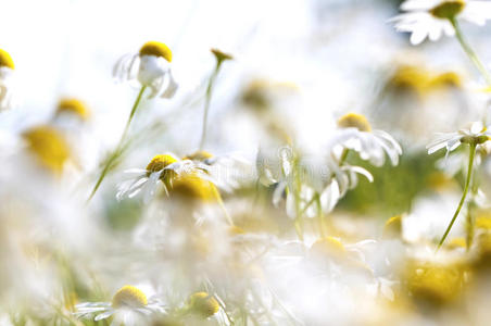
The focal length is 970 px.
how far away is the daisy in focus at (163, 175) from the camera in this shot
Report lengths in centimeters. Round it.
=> roughly 21 centimeters
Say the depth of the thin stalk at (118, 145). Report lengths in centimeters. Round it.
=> roughly 21 centimeters
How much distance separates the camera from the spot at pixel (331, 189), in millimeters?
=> roughly 224 millimeters
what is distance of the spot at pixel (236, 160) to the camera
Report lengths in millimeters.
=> roughly 213 millimeters
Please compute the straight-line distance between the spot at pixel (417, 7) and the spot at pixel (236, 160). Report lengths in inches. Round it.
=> roughly 4 inches
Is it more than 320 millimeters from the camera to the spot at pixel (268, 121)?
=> no
